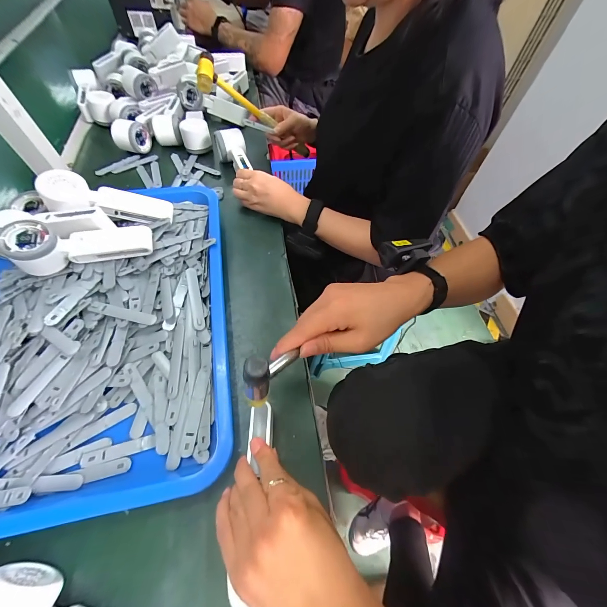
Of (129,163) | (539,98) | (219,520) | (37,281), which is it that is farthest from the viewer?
(539,98)

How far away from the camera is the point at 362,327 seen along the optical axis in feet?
0.892

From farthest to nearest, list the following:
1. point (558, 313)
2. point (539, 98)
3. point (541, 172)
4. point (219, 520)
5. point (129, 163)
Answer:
1. point (541, 172)
2. point (539, 98)
3. point (129, 163)
4. point (558, 313)
5. point (219, 520)

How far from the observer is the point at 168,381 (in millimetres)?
339

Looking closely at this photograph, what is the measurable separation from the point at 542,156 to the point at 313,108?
950mm

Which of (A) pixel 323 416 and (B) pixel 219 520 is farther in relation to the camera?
(A) pixel 323 416

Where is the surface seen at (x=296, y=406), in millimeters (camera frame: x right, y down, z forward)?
(-9, 130, 344)

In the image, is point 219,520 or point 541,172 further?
point 541,172

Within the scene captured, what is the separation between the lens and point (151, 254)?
410 mm

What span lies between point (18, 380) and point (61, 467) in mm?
119

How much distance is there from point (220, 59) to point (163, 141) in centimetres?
44.7

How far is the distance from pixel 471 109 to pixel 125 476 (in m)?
0.576

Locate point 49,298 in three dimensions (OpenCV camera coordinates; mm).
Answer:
(-326, -6, 350)

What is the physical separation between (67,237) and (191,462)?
343mm

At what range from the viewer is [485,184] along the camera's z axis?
1.206 m

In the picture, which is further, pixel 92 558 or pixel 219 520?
pixel 92 558

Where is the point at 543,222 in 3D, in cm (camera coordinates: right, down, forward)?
(25.5, -8.6, 29.0)

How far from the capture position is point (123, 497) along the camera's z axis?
0.868 feet

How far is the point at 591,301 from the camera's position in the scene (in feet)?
0.777

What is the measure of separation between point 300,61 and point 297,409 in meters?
1.184

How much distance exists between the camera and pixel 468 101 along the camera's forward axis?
0.319 metres

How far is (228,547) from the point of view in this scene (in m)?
0.218

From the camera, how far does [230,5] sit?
110.7 centimetres
